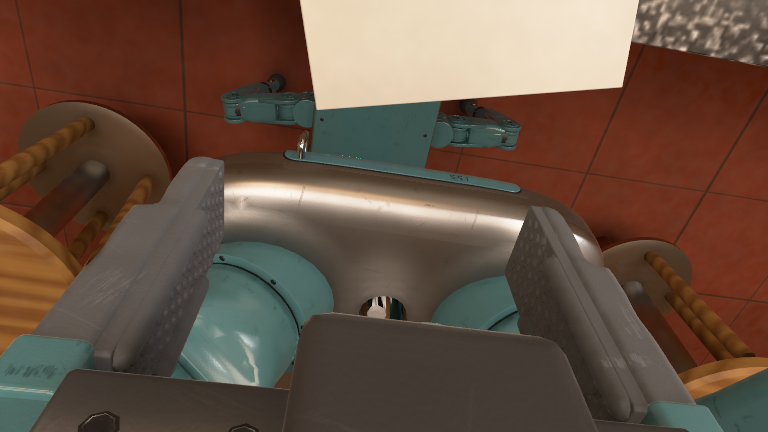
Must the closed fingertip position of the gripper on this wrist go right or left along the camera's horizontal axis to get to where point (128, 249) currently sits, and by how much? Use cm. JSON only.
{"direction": "left", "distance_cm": 5.2}

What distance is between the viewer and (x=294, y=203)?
0.465 m

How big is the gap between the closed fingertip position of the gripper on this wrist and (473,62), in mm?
283

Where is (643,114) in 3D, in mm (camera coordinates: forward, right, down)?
(1403, 744, -291)

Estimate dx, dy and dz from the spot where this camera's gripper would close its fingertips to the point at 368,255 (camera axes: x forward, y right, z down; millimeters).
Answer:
(334, -13, 38)

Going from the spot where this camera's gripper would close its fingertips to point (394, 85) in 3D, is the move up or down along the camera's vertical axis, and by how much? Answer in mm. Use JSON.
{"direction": "up", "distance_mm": 110}

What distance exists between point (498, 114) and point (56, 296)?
1.007 metres

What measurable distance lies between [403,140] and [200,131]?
634 mm

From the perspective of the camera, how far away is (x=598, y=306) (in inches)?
4.59

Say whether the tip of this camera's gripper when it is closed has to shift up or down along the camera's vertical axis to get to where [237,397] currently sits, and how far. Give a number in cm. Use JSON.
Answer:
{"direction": "down", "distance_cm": 2.4}

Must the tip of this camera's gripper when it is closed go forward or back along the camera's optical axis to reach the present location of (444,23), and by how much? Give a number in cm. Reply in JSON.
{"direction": "forward", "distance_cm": 22.5}

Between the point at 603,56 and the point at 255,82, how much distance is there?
3.195 ft

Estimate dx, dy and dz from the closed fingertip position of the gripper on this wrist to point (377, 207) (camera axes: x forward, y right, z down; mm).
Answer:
(313, -3, -9)

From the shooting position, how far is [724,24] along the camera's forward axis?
15.34 inches

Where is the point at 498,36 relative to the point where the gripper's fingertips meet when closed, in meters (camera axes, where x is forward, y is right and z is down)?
(0.230, 0.094, -0.144)

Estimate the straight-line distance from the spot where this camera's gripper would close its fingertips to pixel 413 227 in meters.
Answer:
0.323

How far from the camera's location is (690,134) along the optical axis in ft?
4.721

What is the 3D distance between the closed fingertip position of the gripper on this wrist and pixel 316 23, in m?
0.274

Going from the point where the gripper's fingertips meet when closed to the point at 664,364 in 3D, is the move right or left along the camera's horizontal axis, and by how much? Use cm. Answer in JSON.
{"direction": "right", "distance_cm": 6.2}

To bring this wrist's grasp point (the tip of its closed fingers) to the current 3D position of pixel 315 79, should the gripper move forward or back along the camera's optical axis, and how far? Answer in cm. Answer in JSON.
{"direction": "forward", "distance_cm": 24.7}
